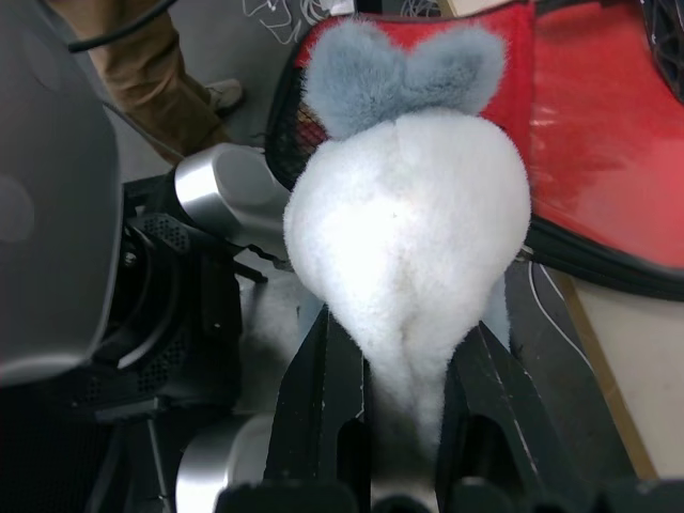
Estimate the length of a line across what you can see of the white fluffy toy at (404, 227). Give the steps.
Actual size ≈ 6.4 cm
Edges: (373, 431), (435, 36)
Size in pixels = √((435 - 373)² + (431 - 36)²) = 400 px
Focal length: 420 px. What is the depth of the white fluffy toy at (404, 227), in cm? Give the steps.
Distance from the camera = focal length · actual size / size in pixels = 420 · 6.4 / 400 = 6.7 cm
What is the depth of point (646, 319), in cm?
17.1
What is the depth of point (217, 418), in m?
0.302
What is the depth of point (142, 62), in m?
0.779
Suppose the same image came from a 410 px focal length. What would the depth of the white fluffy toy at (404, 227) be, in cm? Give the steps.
Distance from the camera = focal length · actual size / size in pixels = 410 · 6.4 / 400 = 6.6 cm
